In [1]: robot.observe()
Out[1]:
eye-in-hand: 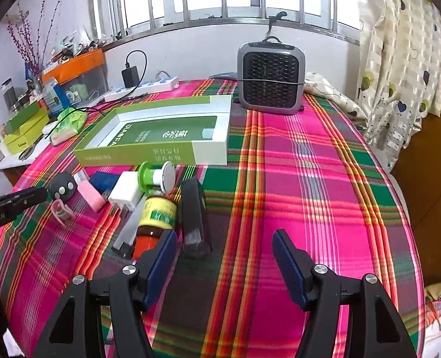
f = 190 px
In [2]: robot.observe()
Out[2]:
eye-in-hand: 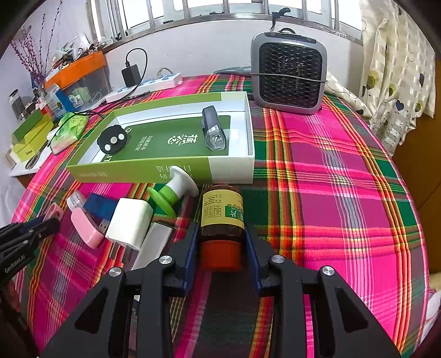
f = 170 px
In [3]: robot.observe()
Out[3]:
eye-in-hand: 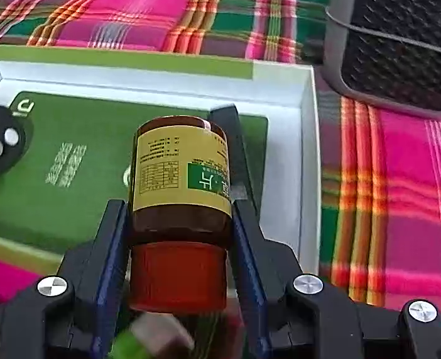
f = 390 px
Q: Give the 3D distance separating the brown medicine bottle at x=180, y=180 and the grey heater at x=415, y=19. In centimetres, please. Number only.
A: 18.2
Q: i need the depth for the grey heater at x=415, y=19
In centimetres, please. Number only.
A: 19.5
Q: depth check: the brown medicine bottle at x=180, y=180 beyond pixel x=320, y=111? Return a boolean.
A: false
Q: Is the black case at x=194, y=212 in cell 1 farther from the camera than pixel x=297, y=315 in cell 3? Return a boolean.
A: true
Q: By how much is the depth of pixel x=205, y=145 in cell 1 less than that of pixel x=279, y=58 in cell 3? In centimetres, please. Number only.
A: 8.3
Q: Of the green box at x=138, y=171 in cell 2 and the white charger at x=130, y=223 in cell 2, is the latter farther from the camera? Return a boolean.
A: false
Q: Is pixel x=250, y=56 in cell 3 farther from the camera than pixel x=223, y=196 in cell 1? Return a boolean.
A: true
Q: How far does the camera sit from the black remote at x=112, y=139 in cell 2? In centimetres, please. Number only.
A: 19.8
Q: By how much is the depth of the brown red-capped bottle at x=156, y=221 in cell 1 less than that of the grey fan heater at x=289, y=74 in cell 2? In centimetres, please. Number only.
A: 5.7
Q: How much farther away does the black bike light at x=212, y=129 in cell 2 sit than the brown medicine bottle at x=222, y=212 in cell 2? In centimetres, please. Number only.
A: 6.8
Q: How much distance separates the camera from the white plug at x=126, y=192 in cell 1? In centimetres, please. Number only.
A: 17.3
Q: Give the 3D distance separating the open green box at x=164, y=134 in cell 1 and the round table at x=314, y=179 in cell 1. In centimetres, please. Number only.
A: 22.7
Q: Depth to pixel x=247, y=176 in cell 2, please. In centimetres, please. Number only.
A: 15.0
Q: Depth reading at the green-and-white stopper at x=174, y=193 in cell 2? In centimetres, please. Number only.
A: 13.0
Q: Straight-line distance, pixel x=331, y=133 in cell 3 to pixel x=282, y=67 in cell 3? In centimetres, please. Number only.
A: 5.5
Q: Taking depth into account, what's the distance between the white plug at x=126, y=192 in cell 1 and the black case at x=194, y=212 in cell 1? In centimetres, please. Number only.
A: 8.3
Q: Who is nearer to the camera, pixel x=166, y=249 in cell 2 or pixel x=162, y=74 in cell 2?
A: pixel x=166, y=249 in cell 2
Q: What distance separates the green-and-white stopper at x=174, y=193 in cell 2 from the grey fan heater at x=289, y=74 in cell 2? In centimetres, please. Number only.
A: 22.1
